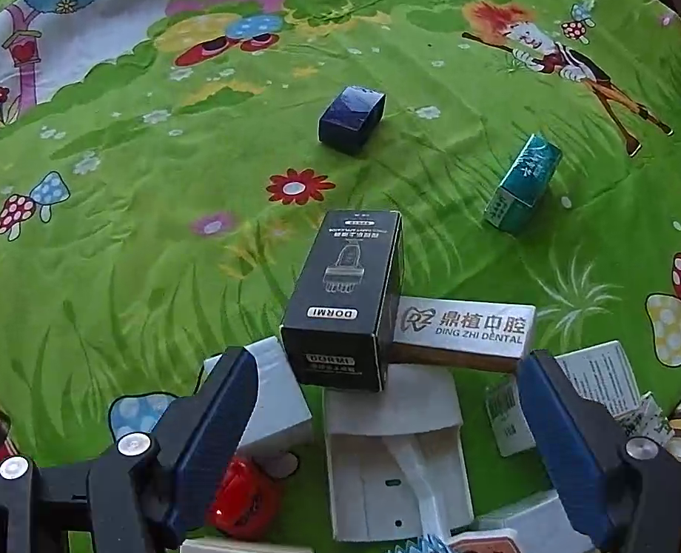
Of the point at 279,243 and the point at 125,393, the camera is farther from the point at 279,243.
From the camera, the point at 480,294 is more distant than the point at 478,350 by 2.6 inches.
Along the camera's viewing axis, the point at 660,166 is 13.5 inches out.
